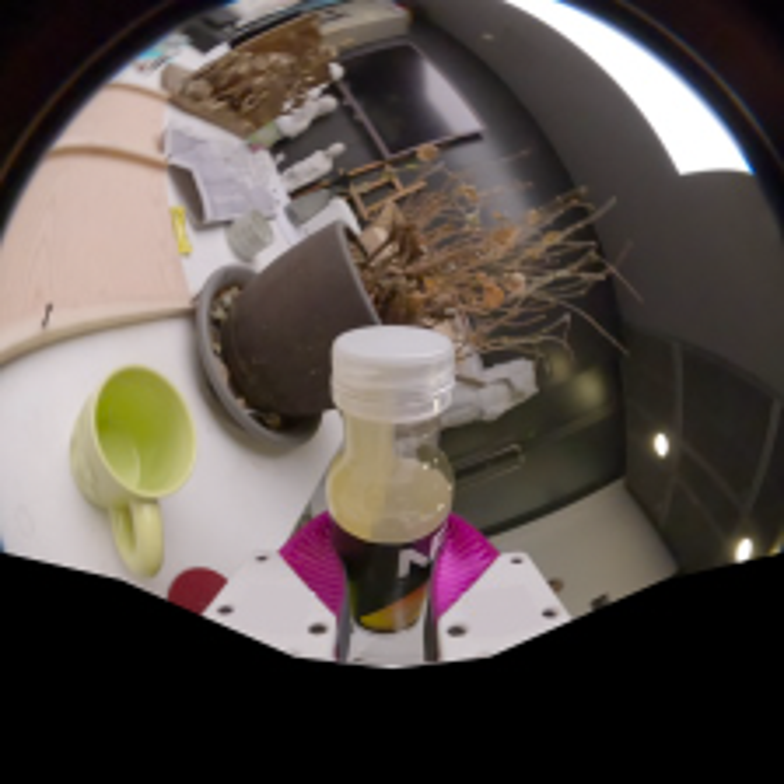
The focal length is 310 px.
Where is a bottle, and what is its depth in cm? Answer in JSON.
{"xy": [390, 484], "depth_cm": 9.0}
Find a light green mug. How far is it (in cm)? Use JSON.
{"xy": [148, 428], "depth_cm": 16.4}
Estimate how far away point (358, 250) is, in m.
0.40
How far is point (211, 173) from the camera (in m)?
0.38
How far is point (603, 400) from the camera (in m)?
2.67
